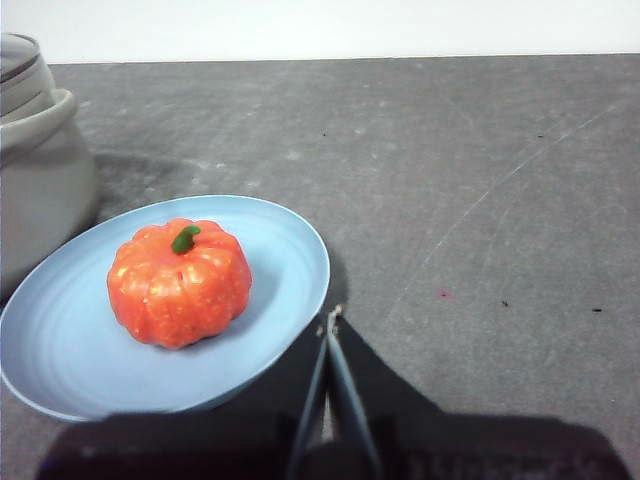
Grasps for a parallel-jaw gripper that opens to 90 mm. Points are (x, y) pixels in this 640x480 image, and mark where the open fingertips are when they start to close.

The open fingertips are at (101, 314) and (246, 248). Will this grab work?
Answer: Yes

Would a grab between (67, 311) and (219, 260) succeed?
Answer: No

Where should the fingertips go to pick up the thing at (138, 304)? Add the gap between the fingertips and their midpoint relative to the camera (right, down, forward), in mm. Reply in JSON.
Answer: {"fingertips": [[102, 310], [254, 256]], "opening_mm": 90, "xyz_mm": [-87, 26, 269]}

